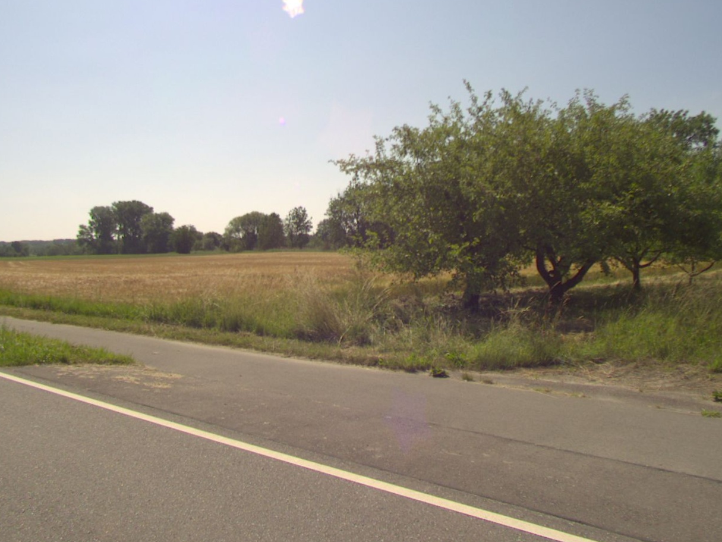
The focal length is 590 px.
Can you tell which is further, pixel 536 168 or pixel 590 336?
pixel 536 168

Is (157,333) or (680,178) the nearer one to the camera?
(157,333)

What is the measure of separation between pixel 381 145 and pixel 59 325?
30.5 feet

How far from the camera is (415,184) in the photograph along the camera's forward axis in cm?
1279

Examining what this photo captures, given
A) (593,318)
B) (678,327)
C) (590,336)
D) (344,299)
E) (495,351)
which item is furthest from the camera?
(593,318)

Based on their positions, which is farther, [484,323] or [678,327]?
[484,323]

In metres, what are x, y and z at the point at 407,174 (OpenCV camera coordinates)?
(1.07, -2.18, 13.85)

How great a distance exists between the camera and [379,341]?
10404mm

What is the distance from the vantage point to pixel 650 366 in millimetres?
9057

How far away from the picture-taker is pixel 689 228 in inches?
558

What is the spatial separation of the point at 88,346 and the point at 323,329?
15.2ft

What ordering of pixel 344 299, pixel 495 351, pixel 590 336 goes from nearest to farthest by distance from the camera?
pixel 495 351
pixel 590 336
pixel 344 299

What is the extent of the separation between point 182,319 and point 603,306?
11383mm

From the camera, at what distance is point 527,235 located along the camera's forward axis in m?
12.9

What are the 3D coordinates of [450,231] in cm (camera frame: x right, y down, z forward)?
(206, -91, 1405)

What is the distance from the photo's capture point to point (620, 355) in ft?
32.1

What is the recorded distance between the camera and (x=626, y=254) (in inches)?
492

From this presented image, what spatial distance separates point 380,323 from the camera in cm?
1054

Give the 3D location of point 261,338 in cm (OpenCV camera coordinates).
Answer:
(-199, 131, 1170)

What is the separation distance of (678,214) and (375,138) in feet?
25.2

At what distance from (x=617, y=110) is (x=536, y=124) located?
2630 millimetres

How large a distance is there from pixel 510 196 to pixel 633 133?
8.77 feet

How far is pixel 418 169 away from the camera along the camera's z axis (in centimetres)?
1444
